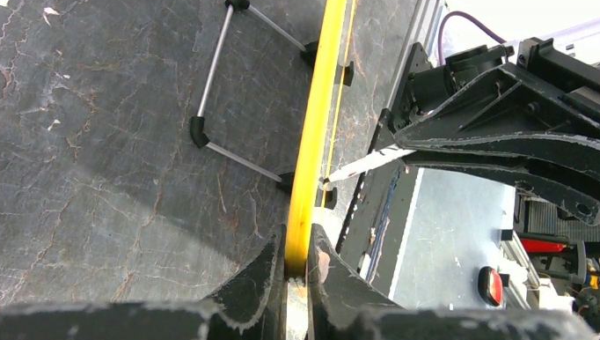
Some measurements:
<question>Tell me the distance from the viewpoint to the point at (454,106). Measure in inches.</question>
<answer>about 9.8 inches</answer>
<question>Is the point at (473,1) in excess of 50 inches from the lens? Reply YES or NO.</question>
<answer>NO</answer>
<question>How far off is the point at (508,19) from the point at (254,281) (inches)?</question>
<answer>about 34.8 inches</answer>
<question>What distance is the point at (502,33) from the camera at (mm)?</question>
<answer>about 813 millimeters</answer>
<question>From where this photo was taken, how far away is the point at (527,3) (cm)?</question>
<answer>about 74.4 centimeters</answer>
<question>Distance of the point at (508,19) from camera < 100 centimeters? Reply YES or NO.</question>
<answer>YES</answer>
